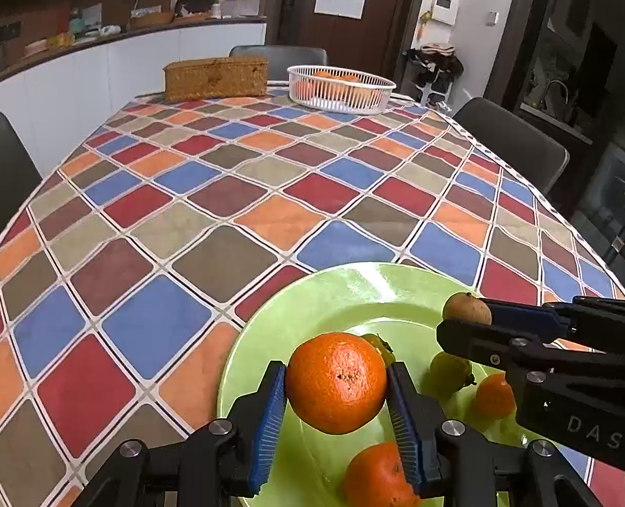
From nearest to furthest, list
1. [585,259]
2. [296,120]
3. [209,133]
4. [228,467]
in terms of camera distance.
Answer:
[228,467] → [585,259] → [209,133] → [296,120]

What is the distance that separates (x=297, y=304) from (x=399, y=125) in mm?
558

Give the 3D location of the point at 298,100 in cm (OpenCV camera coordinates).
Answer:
(-3.7, -34.9, 64.4)

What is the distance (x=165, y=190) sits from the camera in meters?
0.327

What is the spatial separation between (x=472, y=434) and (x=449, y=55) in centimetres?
220.8

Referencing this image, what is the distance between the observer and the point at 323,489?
0.395ft

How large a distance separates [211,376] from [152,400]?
1.65 inches

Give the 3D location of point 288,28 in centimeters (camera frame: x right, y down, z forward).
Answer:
(-19.4, -155.0, 171.4)

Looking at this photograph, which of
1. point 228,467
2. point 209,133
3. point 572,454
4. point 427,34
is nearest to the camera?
point 228,467

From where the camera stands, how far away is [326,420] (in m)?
0.097

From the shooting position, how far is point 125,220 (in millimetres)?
282

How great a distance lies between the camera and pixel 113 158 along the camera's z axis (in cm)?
39.7

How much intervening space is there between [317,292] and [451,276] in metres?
0.134

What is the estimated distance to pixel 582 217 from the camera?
1.015 metres

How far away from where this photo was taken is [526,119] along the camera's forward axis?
1.574 m

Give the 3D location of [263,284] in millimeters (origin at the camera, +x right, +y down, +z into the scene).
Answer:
(-37, 23, 233)

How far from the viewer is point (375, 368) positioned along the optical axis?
0.348ft

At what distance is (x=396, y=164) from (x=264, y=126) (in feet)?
0.764

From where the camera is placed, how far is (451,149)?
554 millimetres

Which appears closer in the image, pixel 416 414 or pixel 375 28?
pixel 416 414

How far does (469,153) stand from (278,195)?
456mm

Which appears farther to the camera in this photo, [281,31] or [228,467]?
[281,31]
